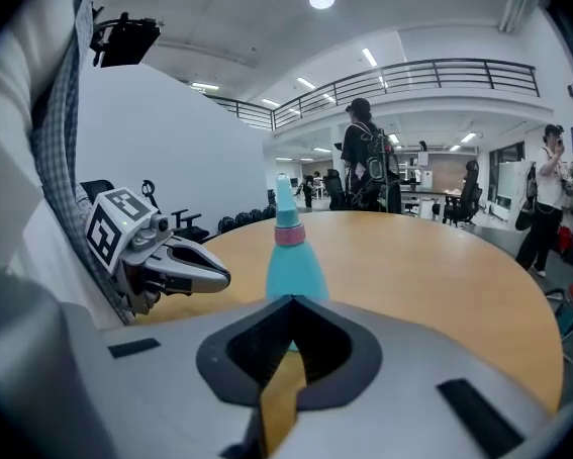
The estimated depth of point (263,268) from the camera is 34 cm.
The estimated depth of point (206,175) from the camera is 222 cm.
The estimated depth of point (185,185) from the camera is 197 cm.
The estimated depth of point (265,265) from the camera is 35 cm.
The estimated depth of point (373,305) from the camera is 19 cm.
